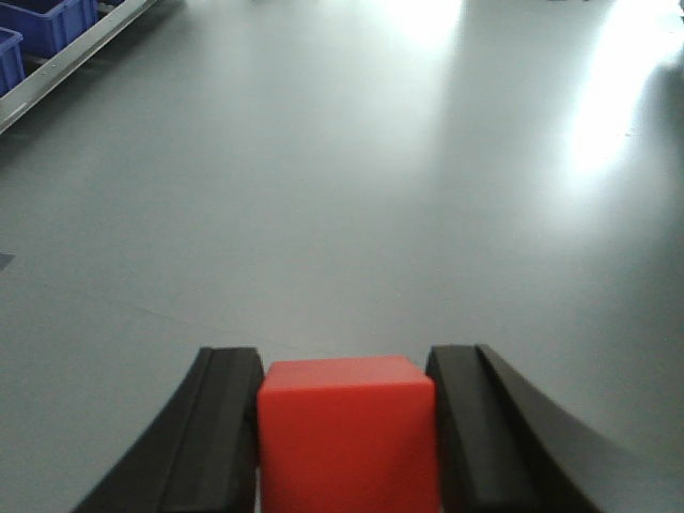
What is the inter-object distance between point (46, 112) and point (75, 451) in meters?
1.436

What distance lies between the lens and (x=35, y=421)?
1.139m

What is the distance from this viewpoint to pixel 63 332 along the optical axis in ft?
4.276

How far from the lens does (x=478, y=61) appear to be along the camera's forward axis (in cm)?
237.9

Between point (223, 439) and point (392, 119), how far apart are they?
201.4 centimetres

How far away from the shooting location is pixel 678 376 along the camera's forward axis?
123.3 cm

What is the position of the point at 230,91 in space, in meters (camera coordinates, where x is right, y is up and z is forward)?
(-0.462, 0.598, 2.171)

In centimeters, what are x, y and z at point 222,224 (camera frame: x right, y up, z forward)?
(-36.2, 3.4, 159.1)

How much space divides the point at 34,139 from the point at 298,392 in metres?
2.139

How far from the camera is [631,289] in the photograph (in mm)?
1426

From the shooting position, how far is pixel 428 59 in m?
2.391

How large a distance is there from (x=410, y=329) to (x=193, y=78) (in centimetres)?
152.0

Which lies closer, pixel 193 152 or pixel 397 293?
pixel 397 293

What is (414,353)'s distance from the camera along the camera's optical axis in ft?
4.170

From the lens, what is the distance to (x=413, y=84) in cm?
222.2

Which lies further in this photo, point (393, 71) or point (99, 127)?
point (393, 71)

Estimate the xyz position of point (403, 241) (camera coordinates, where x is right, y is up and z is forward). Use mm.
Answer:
(181, -14, 1552)

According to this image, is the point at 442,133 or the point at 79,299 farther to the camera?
the point at 442,133

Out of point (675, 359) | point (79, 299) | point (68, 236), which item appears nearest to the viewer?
point (675, 359)

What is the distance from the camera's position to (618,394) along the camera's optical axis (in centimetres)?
119.9

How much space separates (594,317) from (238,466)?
1444 millimetres

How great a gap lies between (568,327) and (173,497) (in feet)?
4.609

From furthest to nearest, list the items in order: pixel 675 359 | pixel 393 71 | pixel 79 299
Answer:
pixel 393 71, pixel 79 299, pixel 675 359
